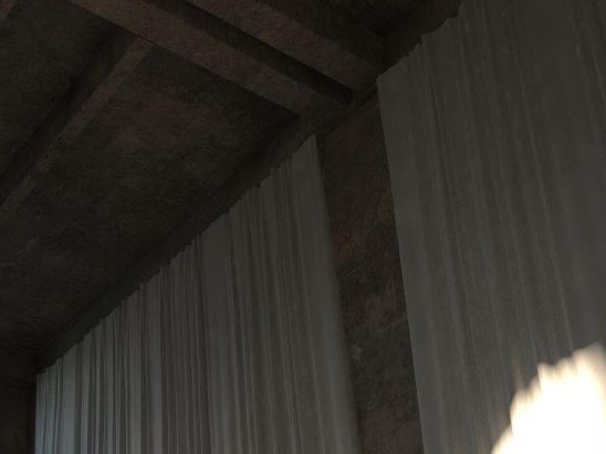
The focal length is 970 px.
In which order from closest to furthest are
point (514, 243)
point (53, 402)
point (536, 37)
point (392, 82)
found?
point (514, 243) < point (536, 37) < point (392, 82) < point (53, 402)

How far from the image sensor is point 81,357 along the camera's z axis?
1569 centimetres

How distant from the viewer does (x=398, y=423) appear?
9.58 m

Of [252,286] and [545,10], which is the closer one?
[545,10]

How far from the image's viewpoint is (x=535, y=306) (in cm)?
845

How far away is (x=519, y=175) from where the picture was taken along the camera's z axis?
9.24 m

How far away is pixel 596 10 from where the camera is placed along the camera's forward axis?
9.17 m

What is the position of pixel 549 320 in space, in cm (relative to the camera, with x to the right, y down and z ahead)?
(211, 80, 834)

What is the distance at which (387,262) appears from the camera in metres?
10.5

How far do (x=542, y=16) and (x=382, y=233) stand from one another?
2.69 meters

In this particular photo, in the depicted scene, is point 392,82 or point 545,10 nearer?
point 545,10

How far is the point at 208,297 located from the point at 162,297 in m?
1.31

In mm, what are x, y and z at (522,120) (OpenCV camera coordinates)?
(2048, -962, 9427)

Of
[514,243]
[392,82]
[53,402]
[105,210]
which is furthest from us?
[53,402]

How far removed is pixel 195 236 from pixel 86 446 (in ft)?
11.9

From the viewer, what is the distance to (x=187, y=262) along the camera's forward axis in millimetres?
13694

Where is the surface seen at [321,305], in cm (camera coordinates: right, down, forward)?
(21, 88, 1097)

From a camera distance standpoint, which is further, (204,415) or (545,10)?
(204,415)

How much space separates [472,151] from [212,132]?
4.34m

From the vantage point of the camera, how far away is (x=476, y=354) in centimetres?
881

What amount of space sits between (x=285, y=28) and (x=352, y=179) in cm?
180

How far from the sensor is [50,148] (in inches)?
481

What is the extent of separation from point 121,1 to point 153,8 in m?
0.33
